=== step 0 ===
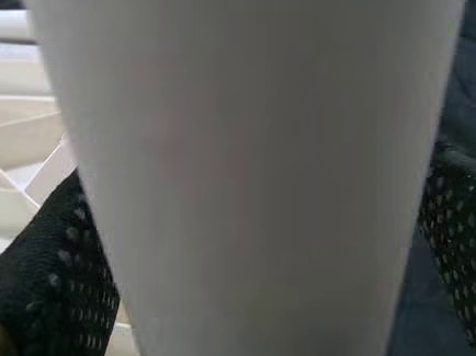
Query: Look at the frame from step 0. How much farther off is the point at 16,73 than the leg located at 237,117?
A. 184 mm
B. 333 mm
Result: B
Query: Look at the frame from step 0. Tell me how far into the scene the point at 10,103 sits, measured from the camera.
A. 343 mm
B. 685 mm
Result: A
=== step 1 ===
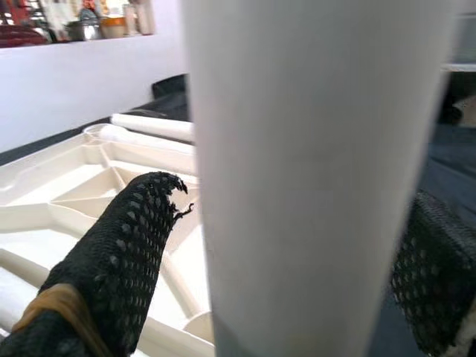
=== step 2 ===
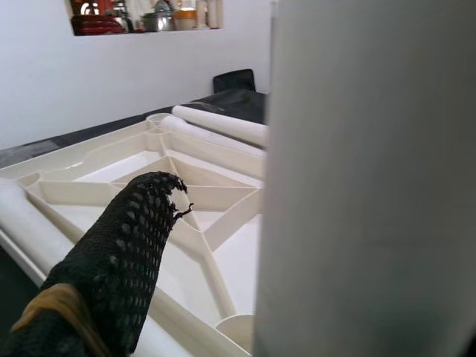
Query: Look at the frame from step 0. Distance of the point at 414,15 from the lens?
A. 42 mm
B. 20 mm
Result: A
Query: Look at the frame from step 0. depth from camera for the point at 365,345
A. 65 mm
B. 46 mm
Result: A
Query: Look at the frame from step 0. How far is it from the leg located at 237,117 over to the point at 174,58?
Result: 9 mm
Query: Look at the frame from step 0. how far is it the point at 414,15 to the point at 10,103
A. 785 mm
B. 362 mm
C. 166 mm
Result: B
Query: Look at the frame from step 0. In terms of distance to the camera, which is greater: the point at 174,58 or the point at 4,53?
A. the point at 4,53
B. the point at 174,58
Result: A
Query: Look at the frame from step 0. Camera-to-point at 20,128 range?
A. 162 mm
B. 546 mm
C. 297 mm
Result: C
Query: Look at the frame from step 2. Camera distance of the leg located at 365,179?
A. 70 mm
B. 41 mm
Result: B
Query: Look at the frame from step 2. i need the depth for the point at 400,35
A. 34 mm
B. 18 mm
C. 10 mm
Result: A
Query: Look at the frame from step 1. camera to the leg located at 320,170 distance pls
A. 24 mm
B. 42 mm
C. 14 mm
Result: B
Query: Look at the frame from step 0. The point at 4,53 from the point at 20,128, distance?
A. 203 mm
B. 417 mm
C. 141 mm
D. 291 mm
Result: C
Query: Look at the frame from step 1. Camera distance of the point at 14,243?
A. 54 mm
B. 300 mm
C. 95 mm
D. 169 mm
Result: B
